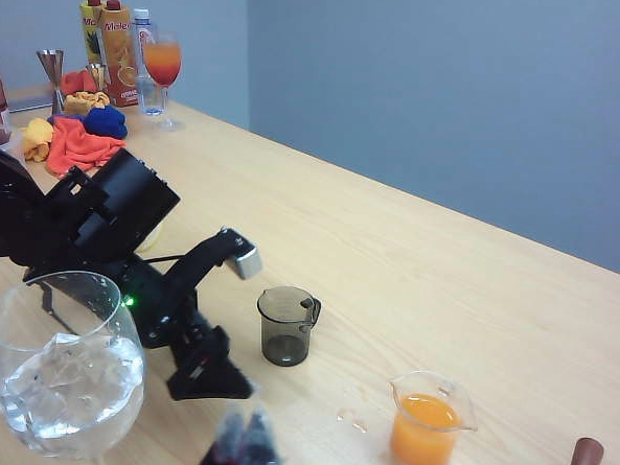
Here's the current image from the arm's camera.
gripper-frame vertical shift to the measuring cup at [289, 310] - 24 centimetres down.
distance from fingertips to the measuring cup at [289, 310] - 39 centimetres.
